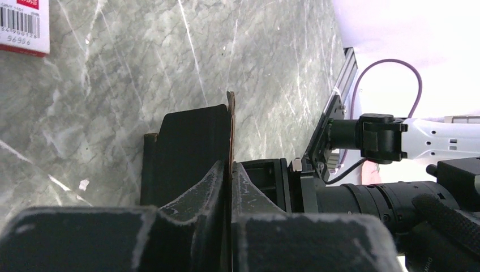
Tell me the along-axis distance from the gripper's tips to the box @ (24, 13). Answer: 6.3 centimeters.
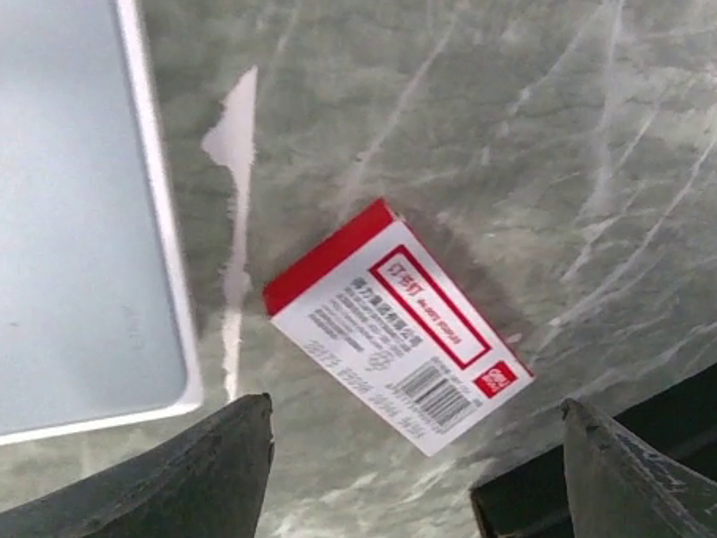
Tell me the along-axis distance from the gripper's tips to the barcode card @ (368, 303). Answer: 2.5 centimeters.
